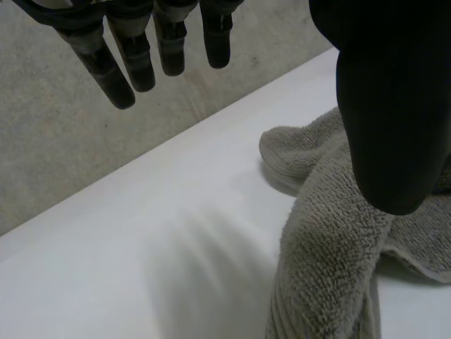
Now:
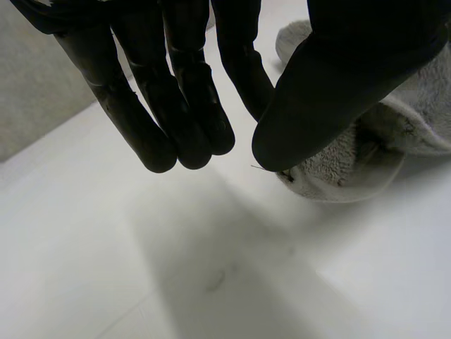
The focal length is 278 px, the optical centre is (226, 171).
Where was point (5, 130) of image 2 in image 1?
[8, 205]
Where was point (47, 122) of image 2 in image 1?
[50, 198]
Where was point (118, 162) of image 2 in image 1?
[91, 259]
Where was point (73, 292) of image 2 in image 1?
out of view
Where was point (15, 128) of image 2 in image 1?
[18, 203]
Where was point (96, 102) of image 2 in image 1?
[99, 179]
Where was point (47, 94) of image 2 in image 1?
[54, 172]
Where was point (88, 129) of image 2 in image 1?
[81, 211]
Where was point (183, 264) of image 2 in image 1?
out of view
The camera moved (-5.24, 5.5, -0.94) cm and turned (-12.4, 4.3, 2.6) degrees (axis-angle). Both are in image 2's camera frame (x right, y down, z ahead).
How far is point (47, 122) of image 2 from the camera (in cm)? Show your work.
Same point in image 1: (50, 198)
Lens distortion: small
With the camera's turn undone = (50, 198) rotated by (12.4, -4.3, -2.6) degrees = (19, 146)
Shift in x = 19 - 47 = -28 px
Pixels from centre = 19 - 226 = -207 px
Depth = (focal length * move right - pixels from centre * move ahead) / shift = (278 * (-5.24) - (-207) * (-0.94)) / (-28) = (-1456.72 - 194.58) / (-28) = -1651.3 / (-28) = 59.0 cm
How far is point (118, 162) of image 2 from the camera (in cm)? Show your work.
Same point in image 1: (91, 259)
Lens distortion: small
With the camera's turn undone = (91, 259) rotated by (12.4, -4.3, -2.6) degrees = (74, 205)
Shift in x = 74 - 118 = -44 px
Pixels from centre = 74 - 226 = -152 px
Depth = (focal length * move right - pixels from centre * move ahead) / shift = (278 * (-5.24) - (-152) * (-0.94)) / (-44) = (-1456.72 - 142.88) / (-44) = -1599.6 / (-44) = 36.4 cm
